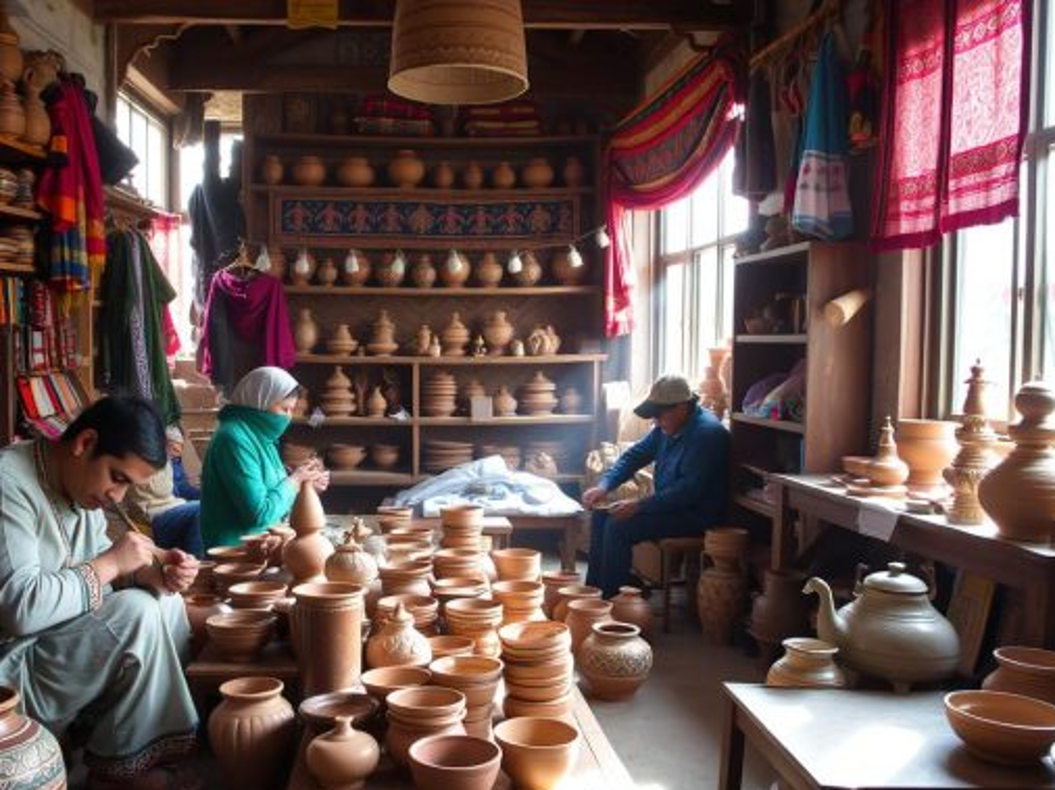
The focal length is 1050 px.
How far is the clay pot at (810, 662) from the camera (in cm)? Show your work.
Edge pixels: (765, 677), (846, 677)
True span ≈ 22.1 cm
Apparent span = 846 - 765 = 81 px
Distance from the camera = focal length * true span / apparent span = 1050 * 22.1 / 81 = 286.5 cm
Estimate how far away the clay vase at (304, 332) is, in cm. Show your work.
Edge pixels: (305, 308), (307, 355)
True span ≈ 33.2 cm
Apparent span = sqrt((307 - 305)^2 + (355 - 308)^2) = 47 px
Distance from the camera = focal length * true span / apparent span = 1050 * 33.2 / 47 = 741.7 cm
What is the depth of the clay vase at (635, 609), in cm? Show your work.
Edge pixels: (621, 587), (648, 634)
True span ≈ 21.4 cm
Apparent span = sqrt((648 - 621)^2 + (634 - 587)^2) = 54 px
Distance from the camera = focal length * true span / apparent span = 1050 * 21.4 / 54 = 416.1 cm
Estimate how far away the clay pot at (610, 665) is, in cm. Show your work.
Edge pixels: (614, 620), (614, 701)
True span ≈ 27.4 cm
Apparent span = 701 - 620 = 81 px
Distance from the camera = focal length * true span / apparent span = 1050 * 27.4 / 81 = 355.2 cm
